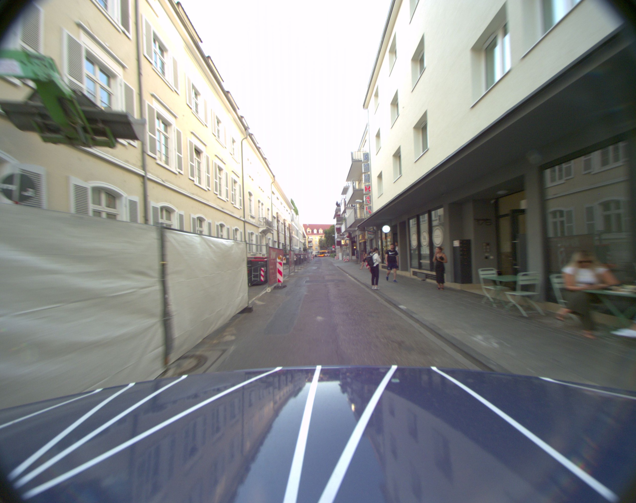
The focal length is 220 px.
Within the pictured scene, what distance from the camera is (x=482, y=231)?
757 cm

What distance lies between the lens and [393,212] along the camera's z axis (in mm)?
11177

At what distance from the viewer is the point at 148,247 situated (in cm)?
261

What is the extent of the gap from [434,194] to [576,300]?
16.3ft

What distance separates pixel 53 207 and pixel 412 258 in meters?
13.4

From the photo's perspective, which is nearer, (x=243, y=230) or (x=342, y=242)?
(x=243, y=230)

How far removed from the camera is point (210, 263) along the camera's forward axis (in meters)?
3.98

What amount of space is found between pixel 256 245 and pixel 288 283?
11762 millimetres

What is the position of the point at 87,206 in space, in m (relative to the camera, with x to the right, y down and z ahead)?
(-6.90, -1.42, 6.66)

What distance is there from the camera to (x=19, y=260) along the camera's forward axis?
1486 mm

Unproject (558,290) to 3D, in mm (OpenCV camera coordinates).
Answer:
(4232, 640, 3959)

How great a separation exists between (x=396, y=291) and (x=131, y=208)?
10.4 m

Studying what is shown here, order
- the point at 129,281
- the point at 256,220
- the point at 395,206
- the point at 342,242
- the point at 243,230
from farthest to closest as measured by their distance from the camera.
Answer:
the point at 342,242 → the point at 256,220 → the point at 243,230 → the point at 395,206 → the point at 129,281

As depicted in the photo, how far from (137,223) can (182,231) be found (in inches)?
108

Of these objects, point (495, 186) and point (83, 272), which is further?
point (495, 186)

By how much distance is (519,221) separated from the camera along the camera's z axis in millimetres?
5862

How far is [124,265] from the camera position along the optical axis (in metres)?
2.27

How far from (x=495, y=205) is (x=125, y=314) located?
31.8 ft

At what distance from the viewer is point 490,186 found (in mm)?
6079

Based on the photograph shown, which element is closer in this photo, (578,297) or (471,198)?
(578,297)

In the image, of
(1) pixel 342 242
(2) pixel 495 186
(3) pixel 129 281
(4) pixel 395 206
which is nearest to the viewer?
(3) pixel 129 281

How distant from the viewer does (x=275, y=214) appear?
118 ft

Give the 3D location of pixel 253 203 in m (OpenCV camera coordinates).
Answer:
(-6.97, -5.26, 23.54)
